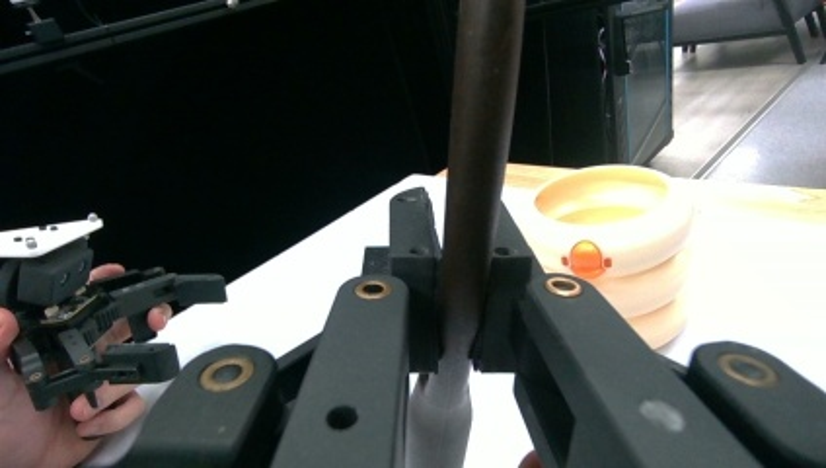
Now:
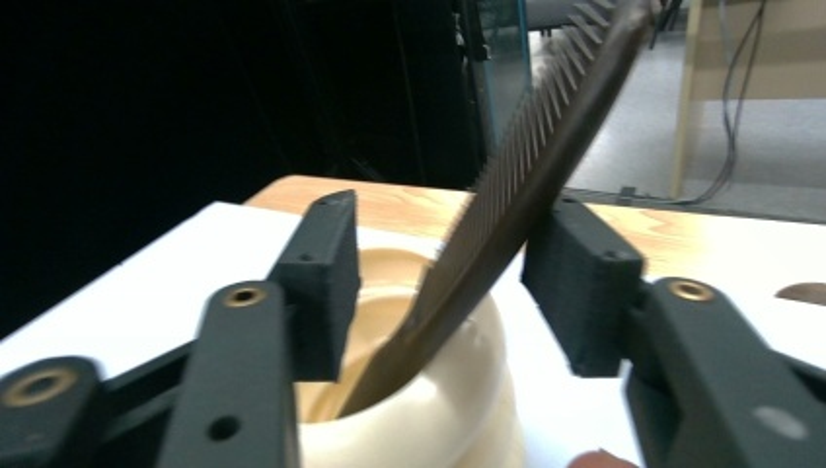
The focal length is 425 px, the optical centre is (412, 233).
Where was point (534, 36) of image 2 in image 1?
[677, 51]
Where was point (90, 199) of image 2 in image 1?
[284, 178]
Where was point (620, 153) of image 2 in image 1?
[771, 174]
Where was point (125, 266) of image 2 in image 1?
[357, 210]
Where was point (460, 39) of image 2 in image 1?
[601, 54]
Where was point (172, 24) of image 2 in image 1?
[357, 41]
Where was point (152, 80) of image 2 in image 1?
[337, 86]
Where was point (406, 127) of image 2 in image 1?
[542, 135]
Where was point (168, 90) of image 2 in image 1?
[347, 94]
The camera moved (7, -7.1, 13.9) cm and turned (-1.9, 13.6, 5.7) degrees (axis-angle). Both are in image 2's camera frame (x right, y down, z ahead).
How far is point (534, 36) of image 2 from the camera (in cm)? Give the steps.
Match in image 1: (677, 51)
Lens distortion: small
Without the rotation = (677, 51) rotated by (1.9, -13.6, -5.7) degrees = (538, 35)
Disparity in x = 538 − 534 = 4 px, too small to triangulate
Depth ≈ 350.1 cm
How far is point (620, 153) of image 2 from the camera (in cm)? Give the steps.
Match in image 1: (771, 174)
Lens distortion: small
Without the rotation = (771, 174) rotated by (1.9, -13.6, -5.7) degrees = (620, 143)
Disparity in y = 143 − 153 = -10 px
Pixels from centre = 143 − 233 = -90 px
Depth = (focal length × move down − pixels from centre × move ahead) ÷ disparity = (425 × (-7.1) − (-90) × 13.9) ÷ (-10) = (-3017.5 − (-1251)) ÷ (-10) = -1766.5 ÷ (-10) = 176.7 cm
